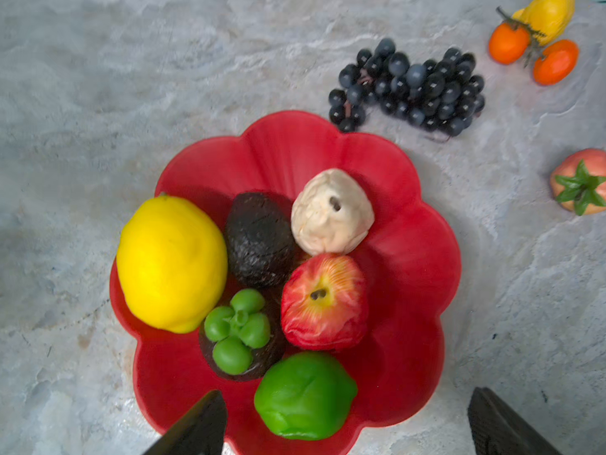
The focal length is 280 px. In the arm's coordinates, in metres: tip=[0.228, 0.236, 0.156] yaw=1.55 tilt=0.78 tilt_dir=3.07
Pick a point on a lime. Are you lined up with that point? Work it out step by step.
Lime: at (304, 396)
Going straight down, the gripper lands at: (336, 376)
Gap right in the image ~ -0.019 m
Gap up in the image ~ -0.010 m
Image right, in the arm's axes = (cos(yaw), sin(yaw)) = (cos(1.55), sin(1.55)) = (0.021, 1.000)
Image up, in the arm's axes = (-sin(yaw), cos(yaw)) = (-1.000, 0.021)
Move = gap right * image right + gap up * image up = -0.019 * (0.021, 1.000) + (-0.010) * (-1.000, 0.021) = (0.010, -0.019) m
Target = tip + move = (0.228, 0.236) + (0.010, -0.019) = (0.238, 0.217) m
Length of the move = sqrt(0.010**2 + (-0.019)**2) = 0.021 m
Lined up (within 0.02 m)? 0.021 >= 0.02, so no
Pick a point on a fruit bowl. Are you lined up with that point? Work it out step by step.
Fruit bowl: at (411, 257)
Going straight down, the gripper lands at: (336, 376)
Gap right in the image ~ 0.065 m
Gap up in the image ~ 0.086 m
Image right, in the arm's axes = (cos(yaw), sin(yaw)) = (cos(1.55), sin(1.55)) = (0.021, 1.000)
Image up, in the arm's axes = (-sin(yaw), cos(yaw)) = (-1.000, 0.021)
Move = gap right * image right + gap up * image up = 0.065 * (0.021, 1.000) + 0.086 * (-1.000, 0.021) = (-0.085, 0.067) m
Target = tip + move = (0.228, 0.236) + (-0.085, 0.067) = (0.143, 0.303) m
Length of the move = sqrt((-0.085)**2 + 0.067**2) = 0.108 m
Lined up (within 0.02 m)? 0.108 >= 0.02, so no
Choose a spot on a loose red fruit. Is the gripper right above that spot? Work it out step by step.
Loose red fruit: at (589, 180)
Going straight down, the gripper lands at: (336, 376)
Gap right in the image ~ 0.227 m
Gap up in the image ~ 0.153 m
Image right, in the arm's axes = (cos(yaw), sin(yaw)) = (cos(1.55), sin(1.55)) = (0.021, 1.000)
Image up, in the arm's axes = (-sin(yaw), cos(yaw)) = (-1.000, 0.021)
Move = gap right * image right + gap up * image up = 0.227 * (0.021, 1.000) + 0.153 * (-1.000, 0.021) = (-0.148, 0.230) m
Target = tip + move = (0.228, 0.236) + (-0.148, 0.230) = (0.080, 0.466) m
Length of the move = sqrt((-0.148)**2 + 0.230**2) = 0.274 m
Lined up (within 0.02 m)? 0.274 >= 0.02, so no
